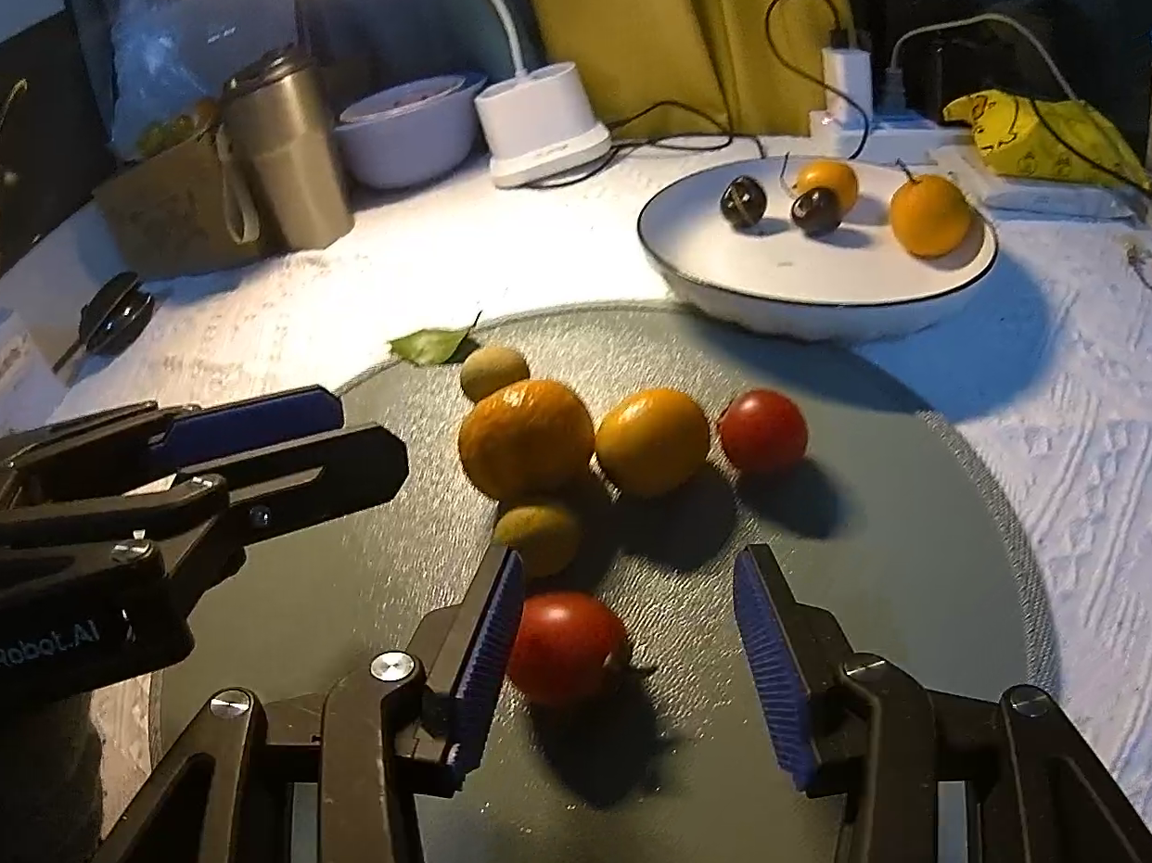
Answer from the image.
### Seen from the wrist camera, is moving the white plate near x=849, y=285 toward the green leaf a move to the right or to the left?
left

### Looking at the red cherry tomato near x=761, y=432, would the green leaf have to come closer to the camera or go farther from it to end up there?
closer

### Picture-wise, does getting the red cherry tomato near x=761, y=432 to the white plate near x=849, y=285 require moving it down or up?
up

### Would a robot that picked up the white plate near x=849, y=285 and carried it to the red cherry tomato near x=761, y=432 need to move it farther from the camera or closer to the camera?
closer

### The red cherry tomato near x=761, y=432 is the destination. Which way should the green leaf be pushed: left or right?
right

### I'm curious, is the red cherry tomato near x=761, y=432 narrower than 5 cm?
yes

